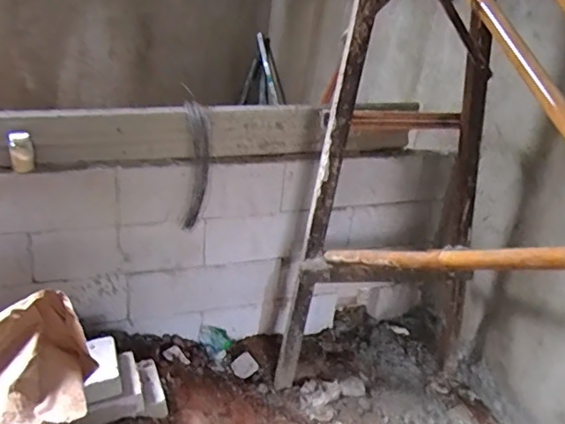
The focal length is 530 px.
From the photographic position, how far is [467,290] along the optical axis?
6.808 ft

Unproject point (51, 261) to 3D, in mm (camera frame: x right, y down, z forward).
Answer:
(-746, 160, 1658)

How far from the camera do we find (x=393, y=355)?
2.154 m

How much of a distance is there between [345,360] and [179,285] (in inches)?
28.76

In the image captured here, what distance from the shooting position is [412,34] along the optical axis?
2382mm

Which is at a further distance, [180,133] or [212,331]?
[212,331]

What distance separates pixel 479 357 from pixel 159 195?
1.374m

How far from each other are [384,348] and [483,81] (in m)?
1.083

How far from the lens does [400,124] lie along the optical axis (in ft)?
5.982

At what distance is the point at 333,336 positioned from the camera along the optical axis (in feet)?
7.255

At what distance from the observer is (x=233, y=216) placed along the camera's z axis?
1874 millimetres

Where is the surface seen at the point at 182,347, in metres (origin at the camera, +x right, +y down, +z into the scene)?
(-0.378, 0.509, 1.971)

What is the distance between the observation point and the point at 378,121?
180.2 cm

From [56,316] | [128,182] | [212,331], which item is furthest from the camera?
[212,331]

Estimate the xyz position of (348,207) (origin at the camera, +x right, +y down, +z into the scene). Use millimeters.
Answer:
(247, -17, 2033)

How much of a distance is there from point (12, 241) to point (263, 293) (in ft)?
2.978

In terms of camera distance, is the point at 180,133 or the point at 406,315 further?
the point at 406,315

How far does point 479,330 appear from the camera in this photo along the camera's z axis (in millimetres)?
2113

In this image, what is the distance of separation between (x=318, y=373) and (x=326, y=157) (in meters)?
0.860

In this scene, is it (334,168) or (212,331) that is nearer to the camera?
(334,168)

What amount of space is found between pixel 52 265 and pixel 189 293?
50.0 cm

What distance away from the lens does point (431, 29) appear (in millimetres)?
2260

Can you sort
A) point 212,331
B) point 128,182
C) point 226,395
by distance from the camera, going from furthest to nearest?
point 212,331, point 226,395, point 128,182
